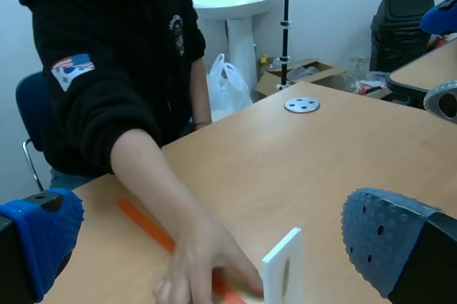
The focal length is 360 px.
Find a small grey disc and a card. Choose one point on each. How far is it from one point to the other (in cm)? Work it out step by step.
Small grey disc: at (301, 106), depth ≈ 81.5 cm
Card: at (282, 295), depth ≈ 30.9 cm
Difference across the image ≈ 33.0 cm
Depth difference = 81.5 − 30.9 = 50.6 cm
Straight-line distance = √(difference across the image² + depth difference²) = √(33.0² + 50.6²) = 60.4 cm
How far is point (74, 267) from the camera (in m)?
0.50
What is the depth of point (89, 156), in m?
0.56
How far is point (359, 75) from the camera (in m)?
2.10
